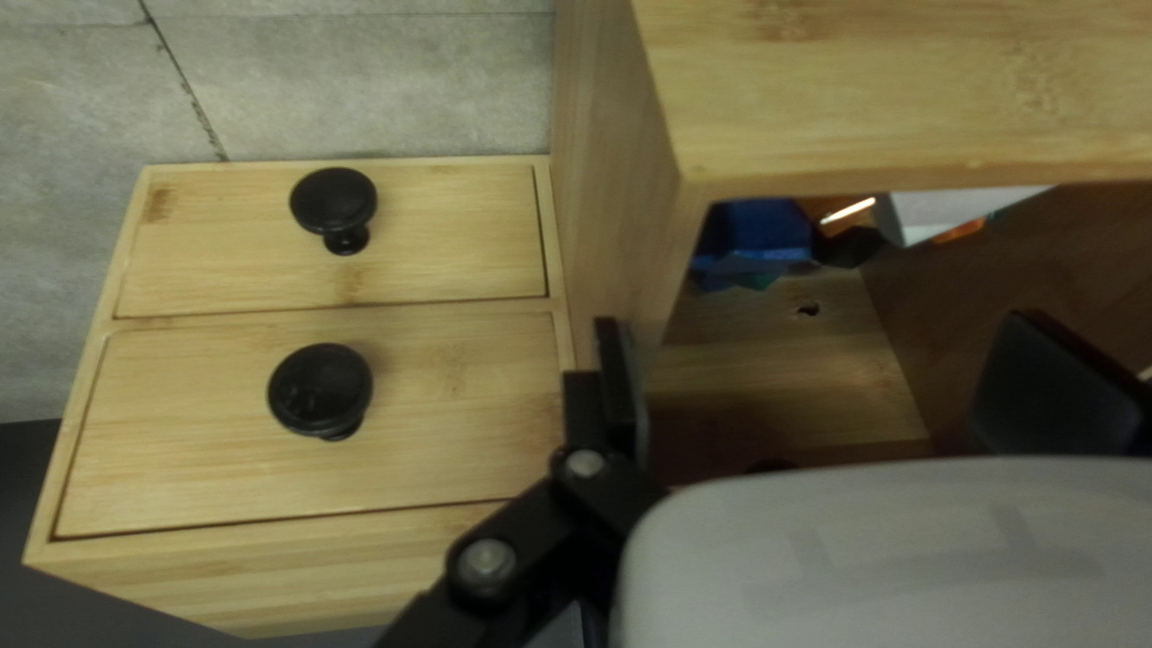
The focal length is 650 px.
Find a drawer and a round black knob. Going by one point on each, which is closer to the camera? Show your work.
Drawer: pixel (225, 257), depth ~ 24.6 cm
Round black knob: pixel (321, 378), depth ~ 19.9 cm
Depths: 19.9 < 24.6
Answer: round black knob
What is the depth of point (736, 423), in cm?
27.3
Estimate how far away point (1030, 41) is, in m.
0.121
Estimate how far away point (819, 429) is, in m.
0.273
